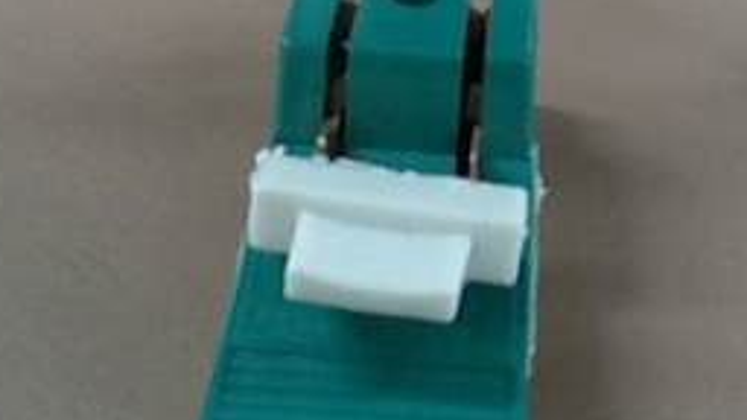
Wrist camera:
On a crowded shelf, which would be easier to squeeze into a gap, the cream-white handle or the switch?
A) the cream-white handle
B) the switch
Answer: A) the cream-white handle
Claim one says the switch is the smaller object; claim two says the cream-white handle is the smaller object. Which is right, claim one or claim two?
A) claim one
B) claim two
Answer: B) claim two
